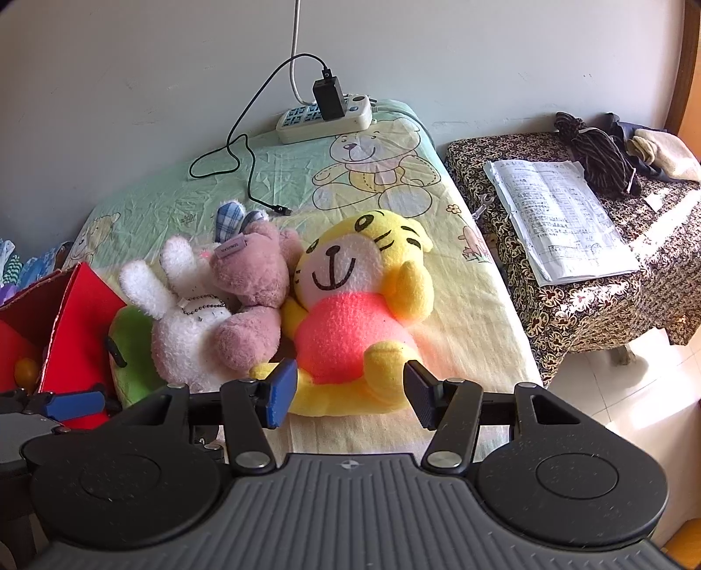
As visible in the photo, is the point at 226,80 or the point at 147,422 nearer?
the point at 147,422

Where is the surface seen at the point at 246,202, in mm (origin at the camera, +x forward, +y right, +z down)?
(459, -156, -122)

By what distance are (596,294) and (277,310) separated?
0.448 metres

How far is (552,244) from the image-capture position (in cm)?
43.4

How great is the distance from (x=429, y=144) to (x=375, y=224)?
11.76 inches

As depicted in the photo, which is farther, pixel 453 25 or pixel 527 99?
pixel 527 99

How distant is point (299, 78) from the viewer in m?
0.521

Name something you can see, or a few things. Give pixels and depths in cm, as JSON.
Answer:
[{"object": "yellow tiger", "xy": [346, 316], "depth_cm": 23.0}, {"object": "rabbit", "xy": [184, 325], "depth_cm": 21.7}, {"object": "side table", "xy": [583, 281], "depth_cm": 41.4}]

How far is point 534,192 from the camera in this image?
0.504 meters

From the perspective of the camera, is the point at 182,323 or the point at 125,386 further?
the point at 125,386

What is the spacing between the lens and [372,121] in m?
0.519

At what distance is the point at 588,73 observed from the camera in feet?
1.653

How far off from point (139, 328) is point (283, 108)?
494 millimetres

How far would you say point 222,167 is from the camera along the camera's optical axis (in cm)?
54.4

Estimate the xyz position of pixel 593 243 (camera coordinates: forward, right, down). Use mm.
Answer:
(428, 399, -67)

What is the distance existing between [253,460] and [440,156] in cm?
75.1

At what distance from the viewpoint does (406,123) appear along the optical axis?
0.500 meters

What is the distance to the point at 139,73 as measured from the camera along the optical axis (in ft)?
1.405
